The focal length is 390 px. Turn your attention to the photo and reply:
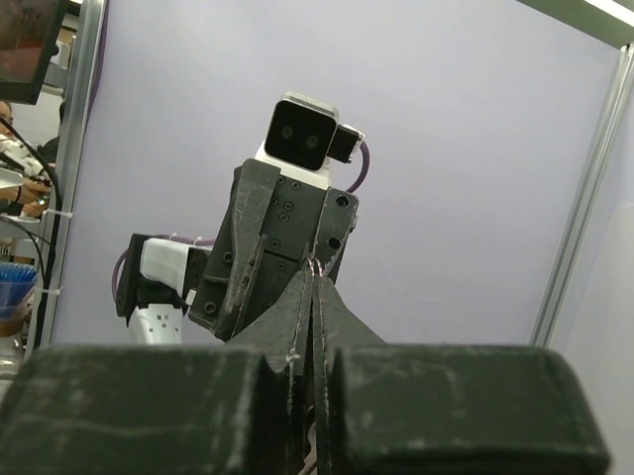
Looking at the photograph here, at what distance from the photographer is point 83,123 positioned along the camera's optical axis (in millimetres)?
609

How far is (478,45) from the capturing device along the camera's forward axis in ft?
2.445

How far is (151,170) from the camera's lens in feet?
2.153

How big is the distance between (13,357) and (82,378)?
3.011 feet

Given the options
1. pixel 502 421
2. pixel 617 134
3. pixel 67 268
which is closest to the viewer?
pixel 502 421

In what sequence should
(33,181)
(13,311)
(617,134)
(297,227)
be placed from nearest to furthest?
(297,227) → (33,181) → (13,311) → (617,134)

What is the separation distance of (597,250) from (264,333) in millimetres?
955

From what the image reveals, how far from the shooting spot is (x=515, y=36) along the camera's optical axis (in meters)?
0.758

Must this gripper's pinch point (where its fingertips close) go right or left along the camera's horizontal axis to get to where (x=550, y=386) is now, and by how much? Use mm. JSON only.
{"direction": "right", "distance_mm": 22}

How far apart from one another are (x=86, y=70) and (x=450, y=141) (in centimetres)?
64.8

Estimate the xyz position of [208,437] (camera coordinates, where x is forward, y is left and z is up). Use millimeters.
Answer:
(30, 9, -16)

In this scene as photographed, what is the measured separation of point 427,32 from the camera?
2.359 ft

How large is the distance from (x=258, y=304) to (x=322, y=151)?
4.32 inches

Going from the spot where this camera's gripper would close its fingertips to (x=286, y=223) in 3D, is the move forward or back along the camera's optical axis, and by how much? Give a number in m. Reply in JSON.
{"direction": "forward", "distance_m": 0.085}

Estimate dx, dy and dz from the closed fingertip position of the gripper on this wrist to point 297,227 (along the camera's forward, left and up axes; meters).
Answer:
(0.085, 0.010, 0.024)

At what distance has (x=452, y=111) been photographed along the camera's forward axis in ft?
2.483

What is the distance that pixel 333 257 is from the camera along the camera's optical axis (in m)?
0.218

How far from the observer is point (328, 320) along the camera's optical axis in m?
0.096

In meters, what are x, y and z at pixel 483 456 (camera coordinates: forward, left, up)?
(0.029, -0.013, -0.017)

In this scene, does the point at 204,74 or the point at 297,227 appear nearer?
the point at 297,227

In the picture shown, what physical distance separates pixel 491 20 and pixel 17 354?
3.653 feet

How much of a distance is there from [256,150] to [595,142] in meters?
0.723

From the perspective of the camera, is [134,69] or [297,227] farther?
[134,69]

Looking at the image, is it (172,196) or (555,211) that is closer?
(172,196)

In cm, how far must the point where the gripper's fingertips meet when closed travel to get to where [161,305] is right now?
45.3

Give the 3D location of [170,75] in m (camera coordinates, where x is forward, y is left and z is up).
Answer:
(0.639, 0.245, 0.268)

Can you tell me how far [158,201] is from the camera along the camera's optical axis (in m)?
0.667
